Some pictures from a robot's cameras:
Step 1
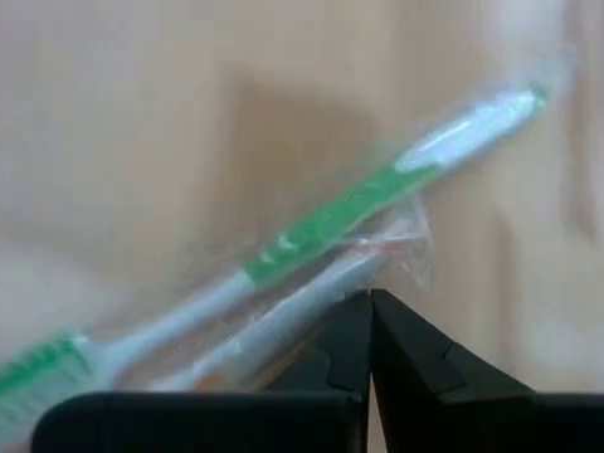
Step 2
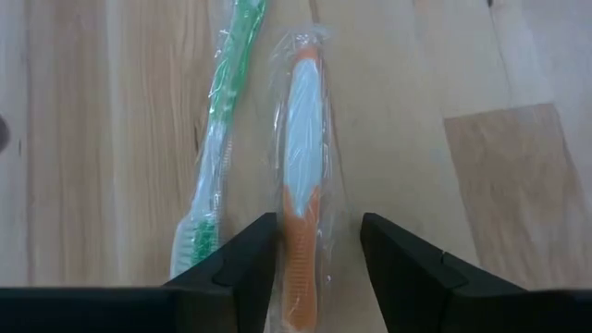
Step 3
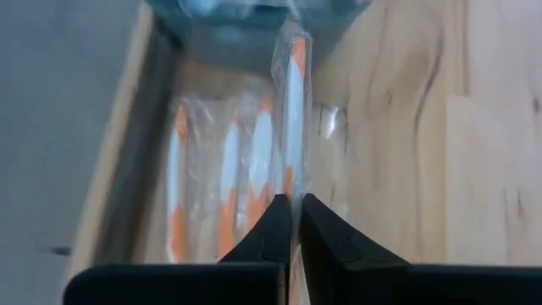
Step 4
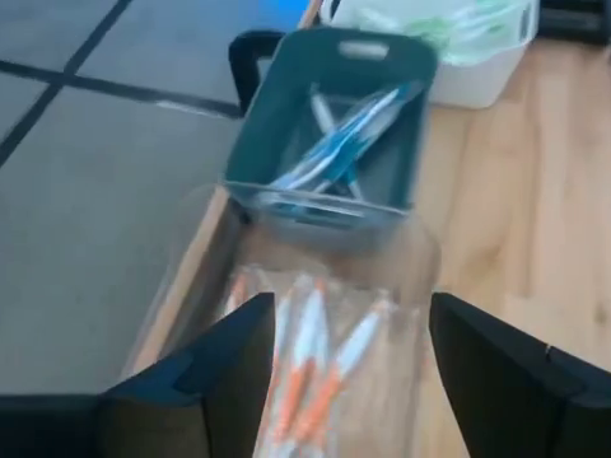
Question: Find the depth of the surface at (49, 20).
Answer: approx. 2028mm

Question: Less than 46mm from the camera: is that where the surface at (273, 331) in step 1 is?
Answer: no

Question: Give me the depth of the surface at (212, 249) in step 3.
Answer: approx. 197mm

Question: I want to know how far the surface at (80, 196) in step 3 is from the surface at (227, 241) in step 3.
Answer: approx. 117mm

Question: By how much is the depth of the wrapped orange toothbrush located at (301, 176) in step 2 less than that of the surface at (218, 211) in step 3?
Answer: 99mm

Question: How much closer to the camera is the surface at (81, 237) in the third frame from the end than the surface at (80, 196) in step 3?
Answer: 98mm

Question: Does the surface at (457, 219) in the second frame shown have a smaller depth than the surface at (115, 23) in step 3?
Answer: yes

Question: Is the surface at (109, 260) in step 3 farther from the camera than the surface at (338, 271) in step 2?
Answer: yes

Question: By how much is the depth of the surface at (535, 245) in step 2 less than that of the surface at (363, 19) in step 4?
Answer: 351mm

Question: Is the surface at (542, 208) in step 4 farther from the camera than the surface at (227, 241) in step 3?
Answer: yes

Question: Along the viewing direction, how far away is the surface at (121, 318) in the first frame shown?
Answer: approx. 99mm

